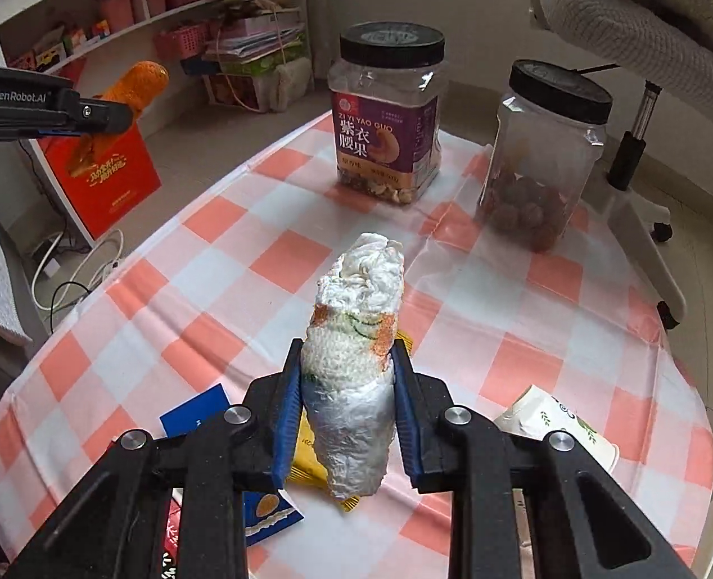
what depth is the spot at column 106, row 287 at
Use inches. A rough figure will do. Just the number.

12

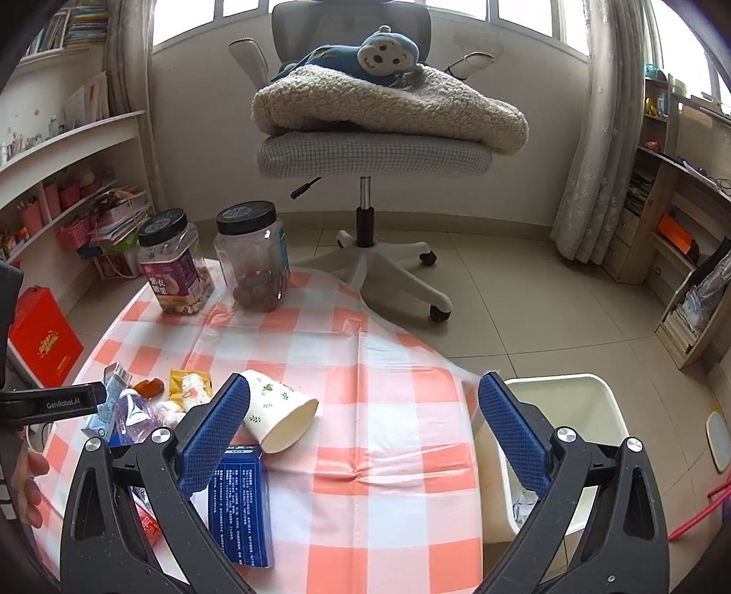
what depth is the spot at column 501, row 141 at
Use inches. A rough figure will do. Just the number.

18

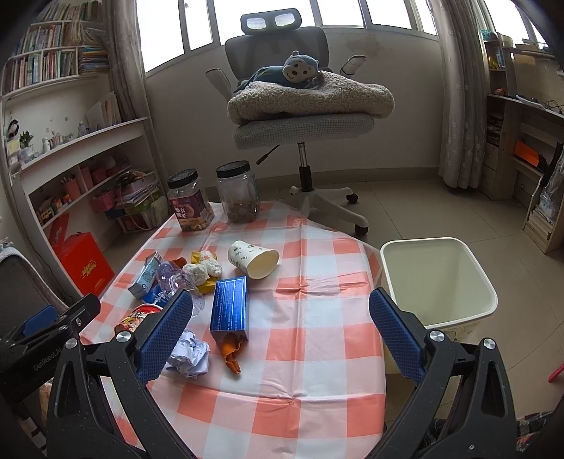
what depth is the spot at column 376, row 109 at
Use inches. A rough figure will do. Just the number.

24

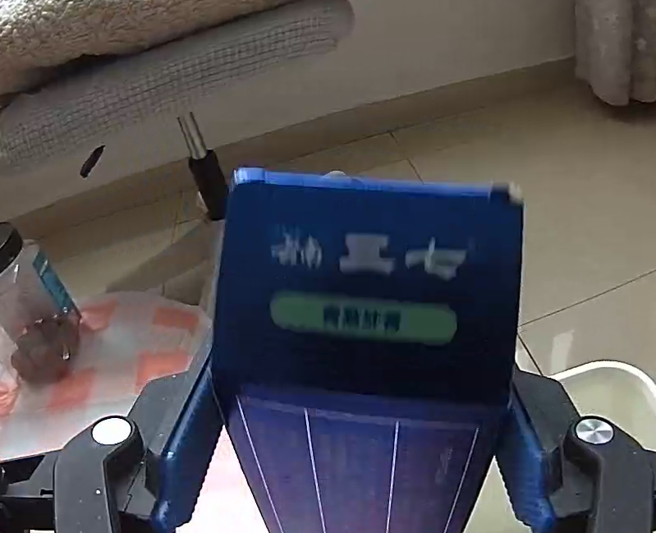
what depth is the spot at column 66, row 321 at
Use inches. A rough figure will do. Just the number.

20

